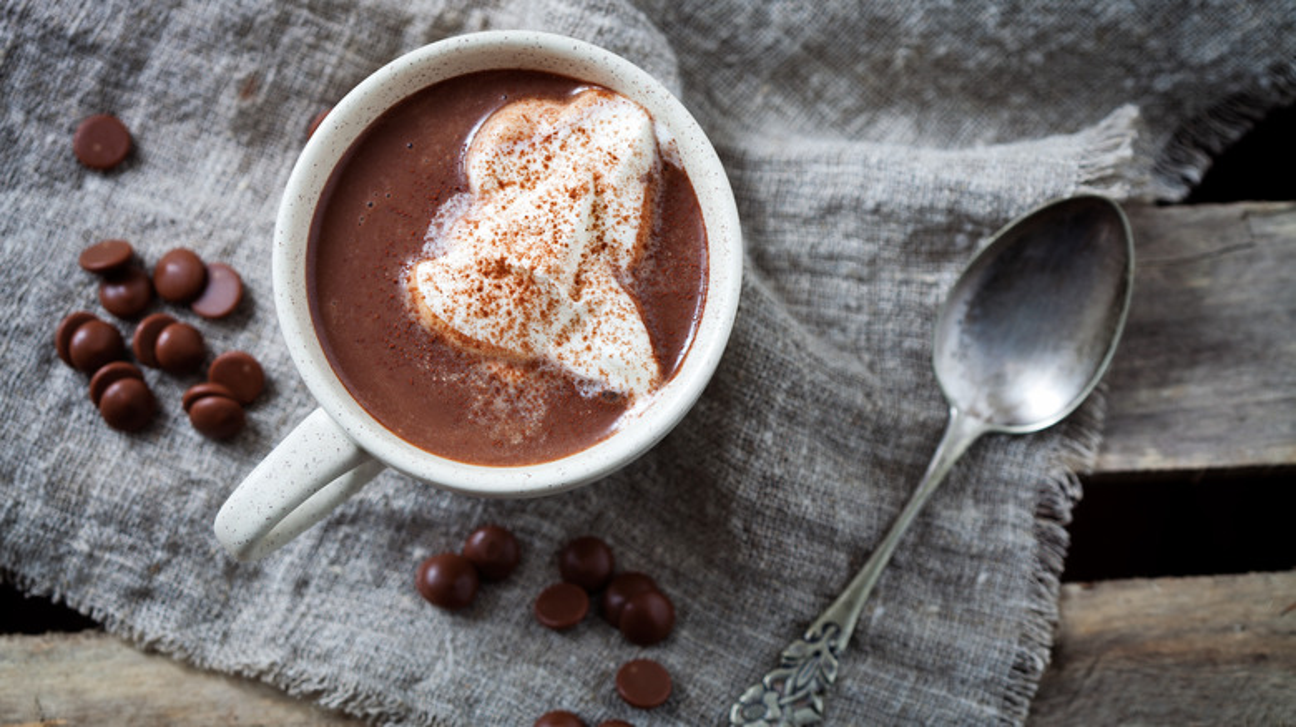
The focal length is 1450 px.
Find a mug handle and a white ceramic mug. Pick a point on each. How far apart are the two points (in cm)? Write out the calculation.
Mug handle: at (293, 488), depth: about 27.5 cm
White ceramic mug: at (366, 440), depth: about 27.3 cm
Gap across the image: about 1.7 cm
Depth gap = 27.5 - 27.3 = 0.2 cm
Total distance = sqrt(gap across the image^2 + depth gap^2) = sqrt(1.7^2 + 0.2^2) = 1.7 cm
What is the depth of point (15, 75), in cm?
34.3
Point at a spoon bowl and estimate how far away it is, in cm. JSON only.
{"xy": [1037, 316], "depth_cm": 35.2}
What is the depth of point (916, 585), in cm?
35.3
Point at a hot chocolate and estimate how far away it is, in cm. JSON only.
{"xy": [507, 268], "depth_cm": 27.6}
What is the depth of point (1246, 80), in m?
0.374
